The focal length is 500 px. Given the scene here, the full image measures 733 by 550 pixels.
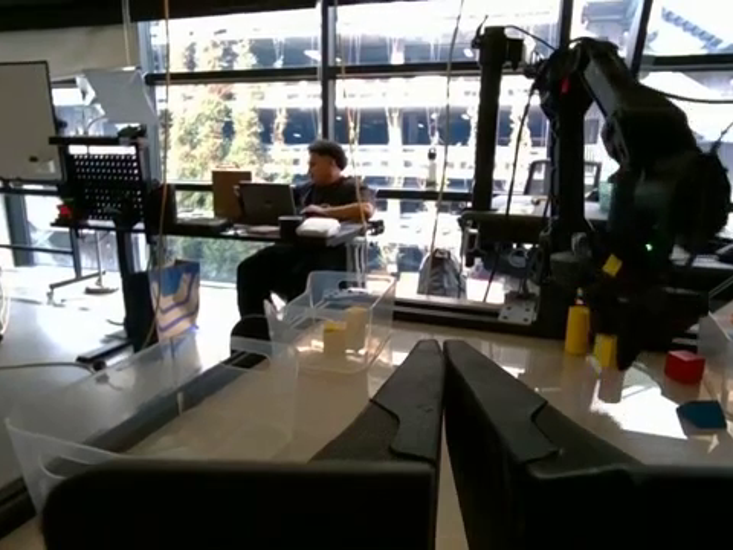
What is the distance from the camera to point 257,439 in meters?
0.46

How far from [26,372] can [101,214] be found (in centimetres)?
93.0

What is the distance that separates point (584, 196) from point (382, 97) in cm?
273.3

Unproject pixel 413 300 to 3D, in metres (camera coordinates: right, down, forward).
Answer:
(0.081, 0.044, 0.854)

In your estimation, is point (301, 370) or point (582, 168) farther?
point (582, 168)

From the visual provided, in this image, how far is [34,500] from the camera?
0.35 metres

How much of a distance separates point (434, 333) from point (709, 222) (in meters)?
0.40

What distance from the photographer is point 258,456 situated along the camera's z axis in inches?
17.07

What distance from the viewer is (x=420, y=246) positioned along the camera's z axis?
3.34 m

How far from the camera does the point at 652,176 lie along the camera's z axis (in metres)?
0.47

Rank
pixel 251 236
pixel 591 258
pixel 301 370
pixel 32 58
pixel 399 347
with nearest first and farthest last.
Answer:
1. pixel 591 258
2. pixel 301 370
3. pixel 399 347
4. pixel 251 236
5. pixel 32 58

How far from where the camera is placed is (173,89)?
357.4 centimetres

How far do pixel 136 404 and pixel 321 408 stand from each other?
6.91 inches

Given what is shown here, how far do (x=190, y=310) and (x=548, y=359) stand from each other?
8.969 ft

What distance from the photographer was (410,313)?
0.80 meters

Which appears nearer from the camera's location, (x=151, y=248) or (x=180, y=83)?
(x=151, y=248)

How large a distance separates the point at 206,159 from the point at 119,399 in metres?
3.44

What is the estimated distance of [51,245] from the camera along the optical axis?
12.877 feet

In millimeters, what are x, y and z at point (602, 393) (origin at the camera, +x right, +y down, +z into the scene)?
(268, 134, 549)

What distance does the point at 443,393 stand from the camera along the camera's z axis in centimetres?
7.9

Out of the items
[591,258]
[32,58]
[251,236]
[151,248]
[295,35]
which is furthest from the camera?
[32,58]

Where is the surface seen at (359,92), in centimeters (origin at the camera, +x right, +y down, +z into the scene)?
(-4.2, -119.4, 324.7)

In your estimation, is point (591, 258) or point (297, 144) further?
point (297, 144)
